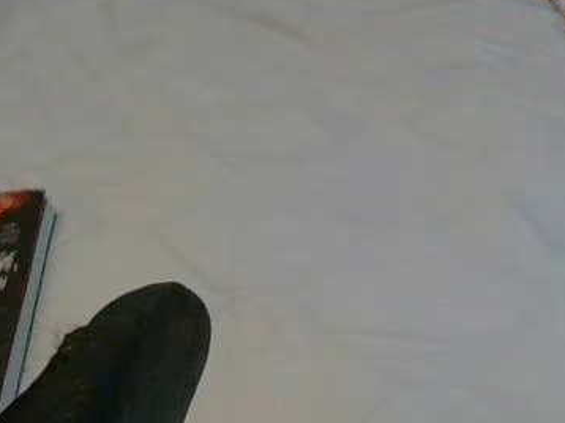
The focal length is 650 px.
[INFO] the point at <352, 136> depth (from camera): 0.480 meters
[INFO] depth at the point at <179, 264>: 0.389 meters
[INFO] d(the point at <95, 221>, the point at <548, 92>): 0.358 meters
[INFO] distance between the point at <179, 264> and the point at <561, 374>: 0.224 meters
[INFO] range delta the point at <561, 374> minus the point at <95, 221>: -0.124 meters
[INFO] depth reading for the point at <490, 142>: 0.460 meters
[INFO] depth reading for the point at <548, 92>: 0.506 meters
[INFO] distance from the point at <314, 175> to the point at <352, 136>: 0.055 meters
